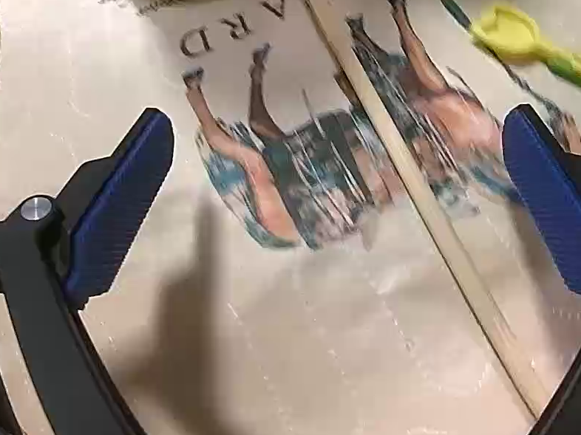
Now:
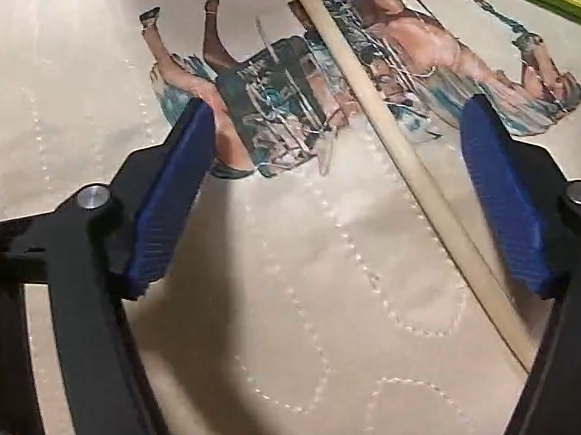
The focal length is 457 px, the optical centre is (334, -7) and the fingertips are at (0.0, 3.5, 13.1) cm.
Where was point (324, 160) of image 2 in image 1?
[368, 235]
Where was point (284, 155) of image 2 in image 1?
[329, 227]
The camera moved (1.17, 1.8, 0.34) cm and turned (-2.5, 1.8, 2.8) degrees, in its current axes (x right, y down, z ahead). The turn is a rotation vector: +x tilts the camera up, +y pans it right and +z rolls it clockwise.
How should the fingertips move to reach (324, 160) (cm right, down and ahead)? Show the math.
In image 1: (368, 235)
Lens distortion: too large to triangulate
Estimated depth ≈ 11.7 cm
Right of the camera ≈ -0.3 cm
Down from the camera ≈ 4.5 cm
Offset = (right, down, depth) - fingertips = (-0.3, 4.5, 11.7) - (0.0, 3.5, 13.1) = (-0.3, 1.0, -1.4) cm
Would the fingertips close on that exact spot? yes
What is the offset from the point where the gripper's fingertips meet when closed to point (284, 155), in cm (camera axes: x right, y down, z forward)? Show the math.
In image 1: (329, 227)
Lens distortion: too large to triangulate
Estimated depth ≈ 11.9 cm
Right of the camera ≈ -1.4 cm
Down from the camera ≈ 4.4 cm
Offset = (right, down, depth) - fingertips = (-1.4, 4.4, 11.9) - (0.0, 3.5, 13.1) = (-1.4, 0.9, -1.2) cm
Would the fingertips close on that exact spot? yes
